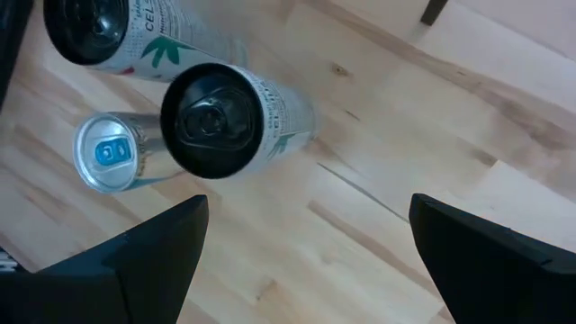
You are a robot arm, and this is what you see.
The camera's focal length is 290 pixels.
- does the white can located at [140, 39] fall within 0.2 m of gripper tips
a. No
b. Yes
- b.
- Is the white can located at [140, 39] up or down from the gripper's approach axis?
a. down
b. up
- b.
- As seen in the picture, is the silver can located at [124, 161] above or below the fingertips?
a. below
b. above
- b.
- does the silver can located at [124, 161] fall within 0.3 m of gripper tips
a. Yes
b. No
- a.
